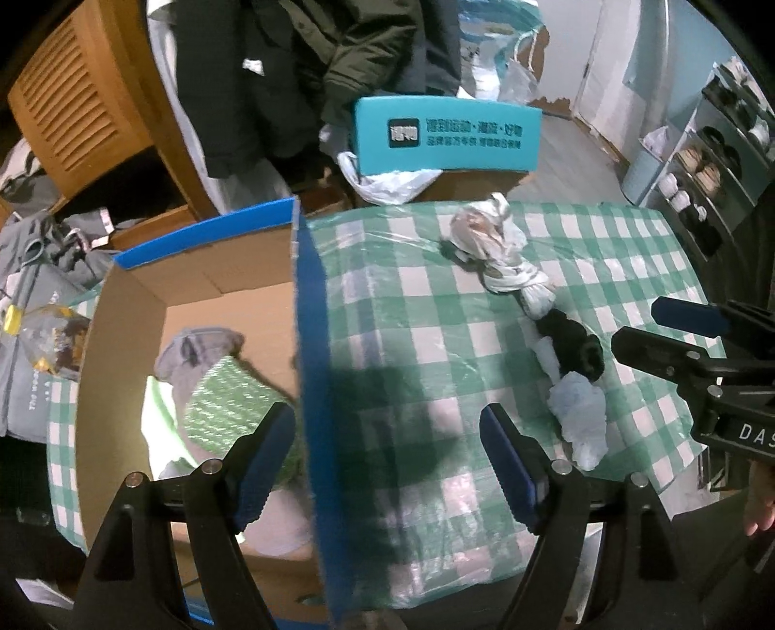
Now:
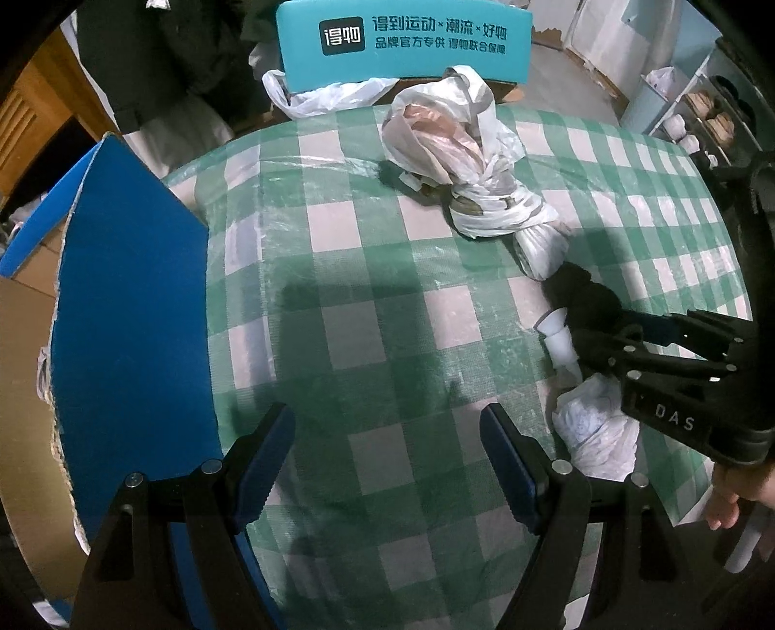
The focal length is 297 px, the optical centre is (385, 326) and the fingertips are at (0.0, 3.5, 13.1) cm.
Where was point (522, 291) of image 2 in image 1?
[526, 325]
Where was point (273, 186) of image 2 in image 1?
[375, 251]
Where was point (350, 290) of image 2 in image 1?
[426, 319]
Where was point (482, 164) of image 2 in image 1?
[503, 248]
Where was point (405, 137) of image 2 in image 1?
[464, 231]
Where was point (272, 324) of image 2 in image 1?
[382, 334]
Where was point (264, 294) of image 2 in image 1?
[376, 316]
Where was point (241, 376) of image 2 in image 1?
[358, 363]
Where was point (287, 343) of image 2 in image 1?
[391, 346]
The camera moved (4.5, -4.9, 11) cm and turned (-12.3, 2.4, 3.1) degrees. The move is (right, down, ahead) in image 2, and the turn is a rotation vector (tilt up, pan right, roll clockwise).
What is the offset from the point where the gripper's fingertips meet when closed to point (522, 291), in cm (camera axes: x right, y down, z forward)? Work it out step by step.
In image 1: (526, 325)
Lens distortion: small
Without the rotation = (526, 325) rotated by (12.3, -2.4, -3.1) degrees = (513, 253)
Disparity in y = 253 - 291 = -38 px
Pixels from centre = 253 - 326 = -73 px
Depth = (focal length * move down - pixels from centre * move ahead) / disparity = (297 * (-4.9) - (-73) * 11) / (-38) = (-1455.3 - (-803)) / (-38) = -652.3 / (-38) = 17.2 cm
Right of the camera: about 8.6 cm
Down from the camera: about -2.2 cm
Offset = (right, down, depth) - fingertips = (8.6, -2.2, 17.2) - (0.0, 3.5, 13.1) = (8.6, -5.7, 4.1) cm
Between the fingers? no
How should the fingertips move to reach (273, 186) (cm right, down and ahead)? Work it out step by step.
In image 1: (375, 251)
Lens distortion: too large to triangulate
Depth by eye: about 17.3 cm
Right of the camera: about -7.5 cm
Down from the camera: about -9.4 cm
Offset = (right, down, depth) - fingertips = (-7.5, -9.4, 17.3) - (0.0, 3.5, 13.1) = (-7.5, -12.9, 4.2) cm
Between the fingers? no
